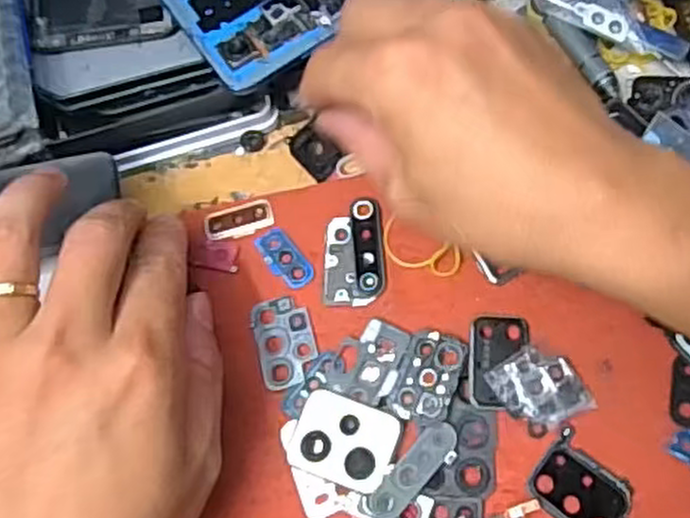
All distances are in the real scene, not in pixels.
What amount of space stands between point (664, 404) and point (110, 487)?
0.20 metres

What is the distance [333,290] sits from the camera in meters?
0.34

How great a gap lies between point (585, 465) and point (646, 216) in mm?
116

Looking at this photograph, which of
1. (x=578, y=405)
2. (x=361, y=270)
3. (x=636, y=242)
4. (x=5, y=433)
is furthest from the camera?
(x=361, y=270)

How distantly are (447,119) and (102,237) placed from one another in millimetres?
127

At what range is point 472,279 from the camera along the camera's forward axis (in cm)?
32.5

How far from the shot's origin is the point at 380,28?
25.6 centimetres

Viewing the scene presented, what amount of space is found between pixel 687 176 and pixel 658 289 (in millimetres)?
40

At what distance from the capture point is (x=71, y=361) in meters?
0.26

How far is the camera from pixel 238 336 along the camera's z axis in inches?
13.18

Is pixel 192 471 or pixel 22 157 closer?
pixel 192 471

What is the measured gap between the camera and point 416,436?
1.007ft

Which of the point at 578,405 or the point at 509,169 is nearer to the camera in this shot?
the point at 509,169

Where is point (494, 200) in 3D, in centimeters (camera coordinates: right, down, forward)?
(4.9, -1.9, 23.9)

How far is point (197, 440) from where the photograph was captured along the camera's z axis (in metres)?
0.28

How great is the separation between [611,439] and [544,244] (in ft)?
0.35

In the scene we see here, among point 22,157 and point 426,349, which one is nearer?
point 426,349

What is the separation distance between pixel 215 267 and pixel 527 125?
16.5cm

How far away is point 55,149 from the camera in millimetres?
358

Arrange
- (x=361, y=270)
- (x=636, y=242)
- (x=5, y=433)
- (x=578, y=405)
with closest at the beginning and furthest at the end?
(x=636, y=242)
(x=5, y=433)
(x=578, y=405)
(x=361, y=270)

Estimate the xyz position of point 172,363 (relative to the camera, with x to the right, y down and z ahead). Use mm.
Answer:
(-56, 34, 268)

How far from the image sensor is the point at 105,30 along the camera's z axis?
1.168ft

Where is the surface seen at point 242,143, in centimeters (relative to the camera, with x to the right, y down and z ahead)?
(-4.7, -5.5, 36.5)
